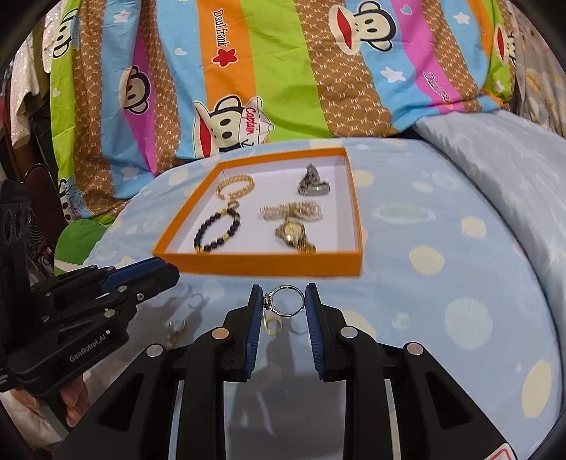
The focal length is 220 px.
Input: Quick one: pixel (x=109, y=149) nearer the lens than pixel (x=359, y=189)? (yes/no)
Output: no
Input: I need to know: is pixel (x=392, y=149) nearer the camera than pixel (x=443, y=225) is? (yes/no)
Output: no
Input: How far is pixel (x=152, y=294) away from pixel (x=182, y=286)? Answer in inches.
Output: Approximately 3.3 inches.
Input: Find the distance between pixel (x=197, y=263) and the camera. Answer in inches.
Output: I'd say 7.8 inches.
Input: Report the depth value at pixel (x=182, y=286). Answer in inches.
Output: Roughly 8.1 inches.
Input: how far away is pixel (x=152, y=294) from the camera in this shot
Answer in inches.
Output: That's 4.9 inches.
